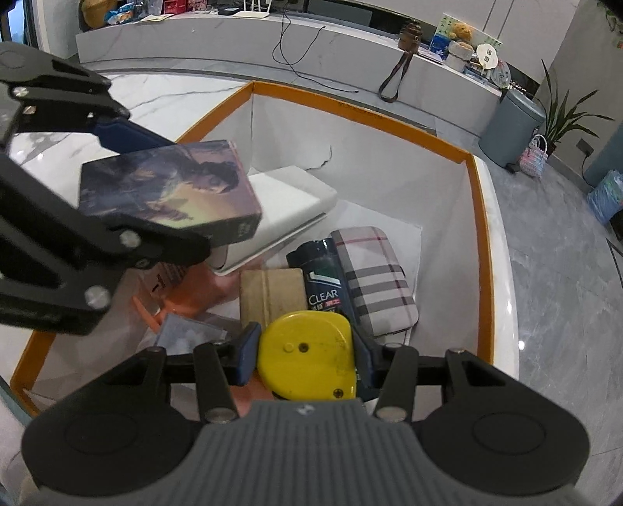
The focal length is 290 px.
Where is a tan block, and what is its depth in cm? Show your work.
Pixel: (273, 292)
Edges: (239, 300), (306, 297)
Apparent size = √((306 - 239)² + (300 - 297)²) = 67 px
Actual size ≈ 4.3 cm
Depth = focal length × actual size / apparent size = 290 × 4.3 / 67 = 18.6 cm
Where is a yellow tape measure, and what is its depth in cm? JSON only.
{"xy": [308, 358], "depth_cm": 12.4}
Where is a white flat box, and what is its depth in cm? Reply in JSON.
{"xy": [288, 210], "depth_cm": 22.7}
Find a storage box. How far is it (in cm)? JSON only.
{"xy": [351, 109], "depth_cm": 22.8}
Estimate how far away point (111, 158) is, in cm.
11.9
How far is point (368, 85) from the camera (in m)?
1.383
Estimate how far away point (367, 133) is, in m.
0.241
